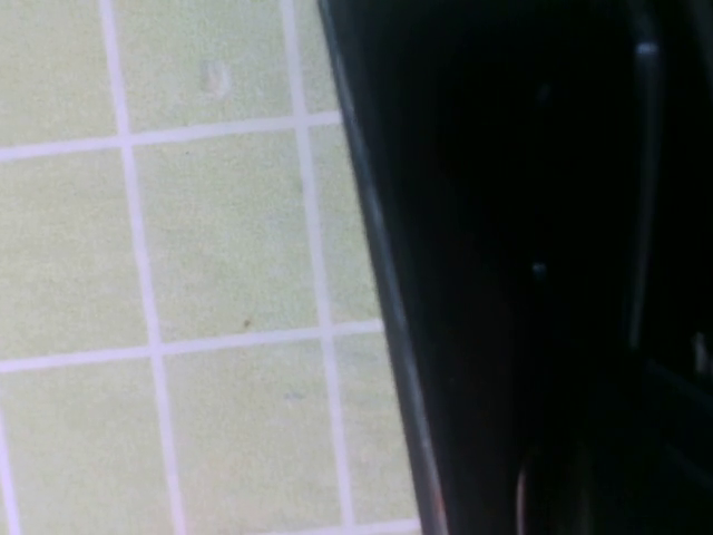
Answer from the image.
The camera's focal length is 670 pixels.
Measured from the camera, point <145, 394> is 6.2 in away.
The estimated distance from point <51, 362> to point <433, 97> is 4.2 in.
In the real scene, point <145, 394> and point <71, 221> are separated by 1.7 in, point to point.
From the camera, point <120, 390> is more distant than point <433, 97> by 1.7 in.
Measured from the camera, point <71, 221> is 6.0 in away.
The z-distance from the camera to point <396, 464> is 6.2 in.
Measured from the camera, point <41, 30> is 5.9 in away.
